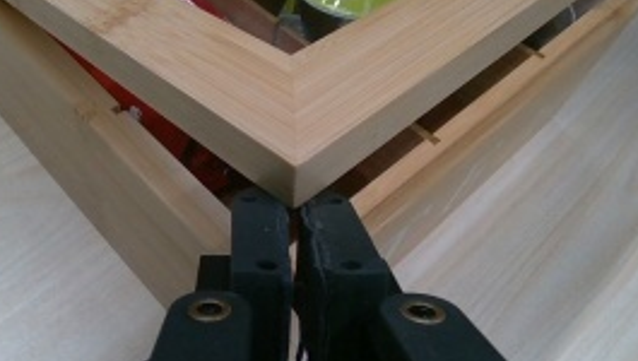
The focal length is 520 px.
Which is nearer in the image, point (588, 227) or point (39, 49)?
point (39, 49)

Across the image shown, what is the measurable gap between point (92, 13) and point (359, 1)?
0.107 m

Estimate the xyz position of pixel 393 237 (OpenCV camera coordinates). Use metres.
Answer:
(0.024, 0.019, 0.179)

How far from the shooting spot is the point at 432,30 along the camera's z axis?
13.8 centimetres

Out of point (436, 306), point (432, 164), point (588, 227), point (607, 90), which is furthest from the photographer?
point (607, 90)

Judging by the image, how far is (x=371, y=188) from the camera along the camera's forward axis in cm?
15.3

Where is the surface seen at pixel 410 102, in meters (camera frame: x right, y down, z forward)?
(0.020, -0.017, 0.120)

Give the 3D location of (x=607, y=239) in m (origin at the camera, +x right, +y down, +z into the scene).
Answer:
(0.132, 0.028, 0.261)

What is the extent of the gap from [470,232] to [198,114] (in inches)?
6.88

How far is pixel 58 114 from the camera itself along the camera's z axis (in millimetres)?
164

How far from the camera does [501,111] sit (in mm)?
186

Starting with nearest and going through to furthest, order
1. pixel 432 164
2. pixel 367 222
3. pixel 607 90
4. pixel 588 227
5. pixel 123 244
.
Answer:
1. pixel 367 222
2. pixel 432 164
3. pixel 123 244
4. pixel 588 227
5. pixel 607 90

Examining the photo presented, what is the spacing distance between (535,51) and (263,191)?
15.4 cm

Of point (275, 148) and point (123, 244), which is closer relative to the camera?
point (275, 148)

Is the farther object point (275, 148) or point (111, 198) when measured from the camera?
point (111, 198)

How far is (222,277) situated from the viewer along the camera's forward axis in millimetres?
85

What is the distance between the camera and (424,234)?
9.16 inches

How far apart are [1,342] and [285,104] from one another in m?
0.147

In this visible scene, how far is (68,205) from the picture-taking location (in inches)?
8.32

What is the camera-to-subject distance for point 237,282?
76 millimetres

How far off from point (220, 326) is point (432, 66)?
81mm

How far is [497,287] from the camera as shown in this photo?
0.758ft
